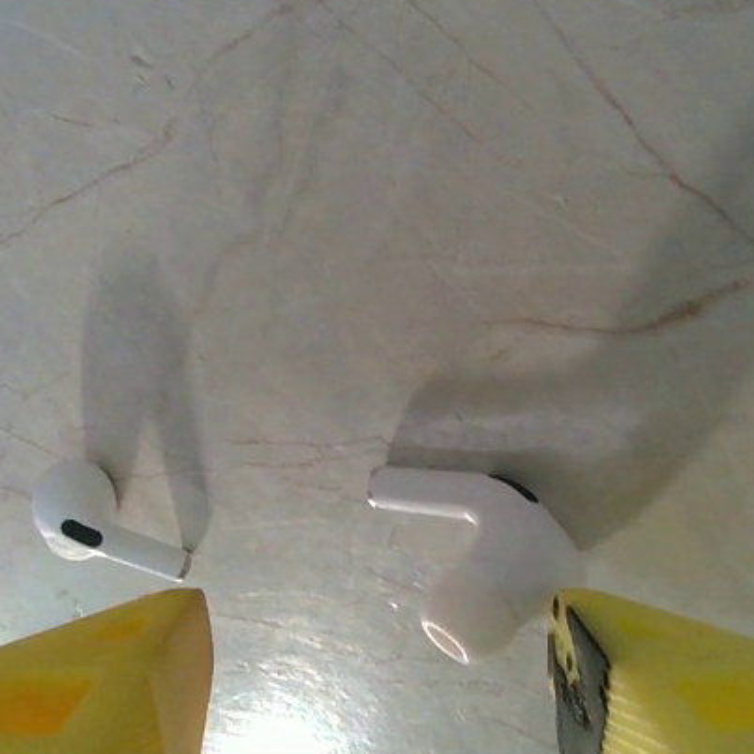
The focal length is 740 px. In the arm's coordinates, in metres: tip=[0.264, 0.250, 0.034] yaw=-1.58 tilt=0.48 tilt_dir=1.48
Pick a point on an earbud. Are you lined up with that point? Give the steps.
Earbud: at (522, 557)
Going straight down, the gripper lands at: (426, 556)
Gap right in the picture ~ 0.014 m
Gap up in the picture ~ 0.005 m
Picture right, in the arm's axes = (cos(yaw), sin(yaw)) = (cos(-1.58), sin(-1.58)) = (-0.009, -1.000)
Picture up, in the arm's axes = (-sin(yaw), cos(yaw)) = (1.000, -0.009)
Move = gap right * picture right + gap up * picture up = 0.014 * (-0.009, -1.000) + 0.005 * (1.000, -0.009) = (0.005, -0.014) m
Target = tip + move = (0.264, 0.250) + (0.005, -0.014) = (0.269, 0.236) m
Length of the move = sqrt(0.005**2 + (-0.014)**2) = 0.015 m
Lined up (within 0.02 m)? 0.015 < 0.02, so yes
